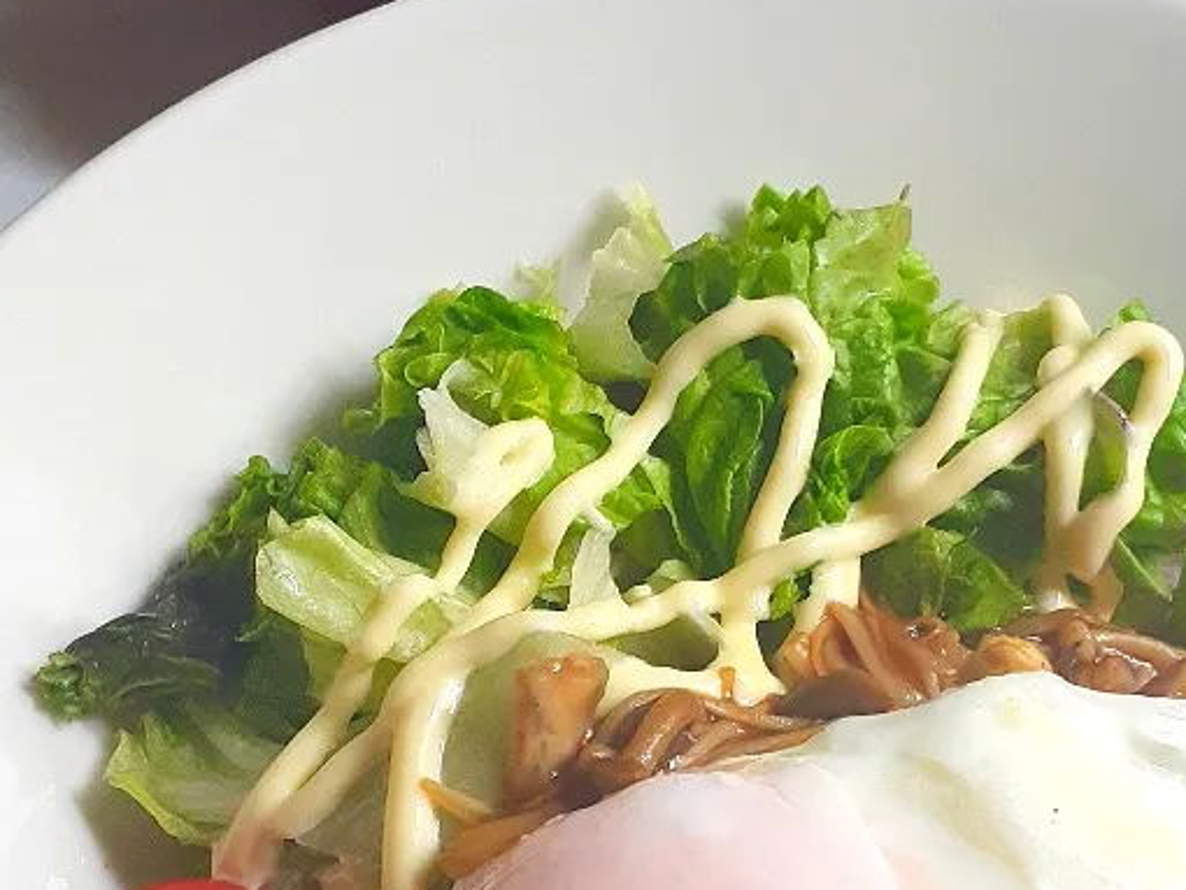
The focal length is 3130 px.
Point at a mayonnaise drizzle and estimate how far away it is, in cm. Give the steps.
Position in the image: (719, 598)
Edges: (222, 847), (1170, 342)
Size in the image = sqrt((1170 - 222)^2 + (847 - 342)^2) = 1074 px
Physical size ≈ 11.6 cm
Depth = focal length * physical size / size in the image = 3130 * 11.6 / 1074 = 33.8 cm
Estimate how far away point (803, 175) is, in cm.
35.2
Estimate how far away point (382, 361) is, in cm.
33.9
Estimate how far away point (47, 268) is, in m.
0.322
